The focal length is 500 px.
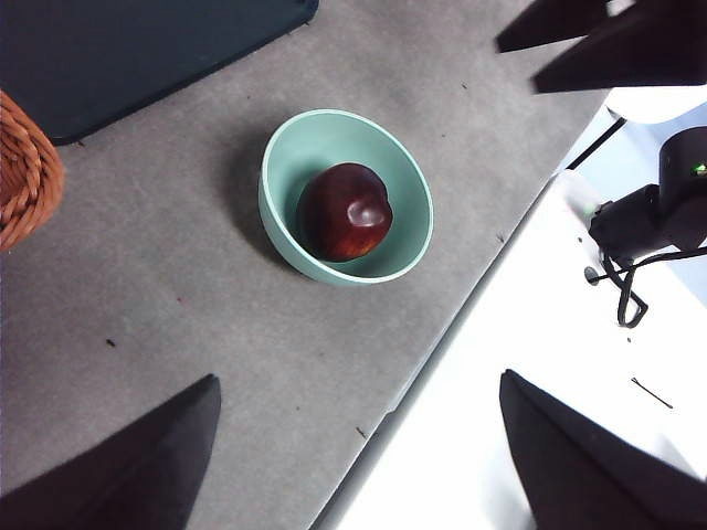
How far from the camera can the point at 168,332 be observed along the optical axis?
28.9 cm

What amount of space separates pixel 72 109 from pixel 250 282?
14.6cm

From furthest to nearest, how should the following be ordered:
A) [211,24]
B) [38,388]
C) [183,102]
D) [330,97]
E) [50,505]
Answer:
[330,97]
[211,24]
[183,102]
[38,388]
[50,505]

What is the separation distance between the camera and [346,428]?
1.048ft

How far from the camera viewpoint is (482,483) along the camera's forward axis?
35.2 cm

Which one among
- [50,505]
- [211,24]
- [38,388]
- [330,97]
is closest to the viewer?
[50,505]

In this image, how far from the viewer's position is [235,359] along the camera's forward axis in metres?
0.302

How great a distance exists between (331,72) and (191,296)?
22.7 centimetres

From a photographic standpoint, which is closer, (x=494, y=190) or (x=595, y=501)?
(x=595, y=501)

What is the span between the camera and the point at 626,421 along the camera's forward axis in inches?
17.43

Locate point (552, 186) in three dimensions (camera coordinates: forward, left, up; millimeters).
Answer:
(508, -193, 81)

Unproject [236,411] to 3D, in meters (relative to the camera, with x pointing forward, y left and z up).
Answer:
(0.292, 0.073, -0.085)

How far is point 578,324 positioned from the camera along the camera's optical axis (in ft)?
1.493

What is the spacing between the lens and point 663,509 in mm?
68

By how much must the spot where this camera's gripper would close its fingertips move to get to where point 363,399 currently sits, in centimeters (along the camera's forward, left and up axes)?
(20.9, 0.0, -5.9)

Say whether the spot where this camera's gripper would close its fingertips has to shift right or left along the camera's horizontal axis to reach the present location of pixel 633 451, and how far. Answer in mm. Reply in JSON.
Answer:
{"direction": "right", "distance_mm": 44}

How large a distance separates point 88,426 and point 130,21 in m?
0.260

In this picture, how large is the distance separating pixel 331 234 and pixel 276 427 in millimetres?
122

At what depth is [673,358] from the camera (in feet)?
1.659

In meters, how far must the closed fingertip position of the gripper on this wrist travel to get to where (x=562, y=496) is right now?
0.049

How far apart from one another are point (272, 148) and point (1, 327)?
17.1cm

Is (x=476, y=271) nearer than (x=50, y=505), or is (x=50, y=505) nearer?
(x=50, y=505)

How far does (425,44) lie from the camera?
0.488m

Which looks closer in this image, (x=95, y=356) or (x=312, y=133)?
(x=95, y=356)

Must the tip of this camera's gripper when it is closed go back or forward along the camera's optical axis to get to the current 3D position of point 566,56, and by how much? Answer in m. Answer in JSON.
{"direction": "forward", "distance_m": 0.059}

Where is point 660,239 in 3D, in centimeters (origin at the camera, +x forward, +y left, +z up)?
(44.5, -26.3, 2.4)

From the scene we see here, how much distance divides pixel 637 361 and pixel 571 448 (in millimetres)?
455
